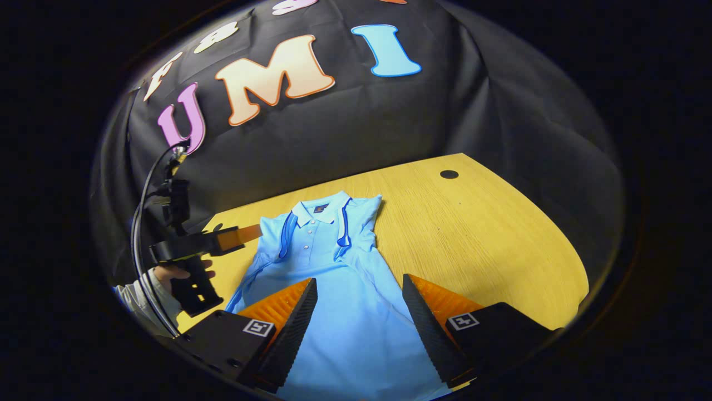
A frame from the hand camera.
**nearer the camera? the spot at x=475, y=272 or the spot at x=431, y=139**
spot at x=475, y=272

**From where this photo was taken, how far away is the spot at x=429, y=259? Answer in centimeters. Number only.**
26.7

**In the actual world, the spot at x=475, y=272 is how far from the spot at x=462, y=309? Answer in centimeters. Number only.**
19.2

**Is the spot at x=368, y=234 more in the foreground than the spot at x=406, y=160?**
yes

**Depth ordering question: the spot at x=462, y=309 in front of the spot at x=275, y=209 relative to the camera?**
yes

**For the log: distance between the spot at x=429, y=259 and the spot at x=275, y=209? Answer in centimeters. Number only.**
47.9

**Give the 3D distance separating the spot at x=431, y=139 and the spot at x=406, y=160. Answer in centimeters. Number only.**
12.7

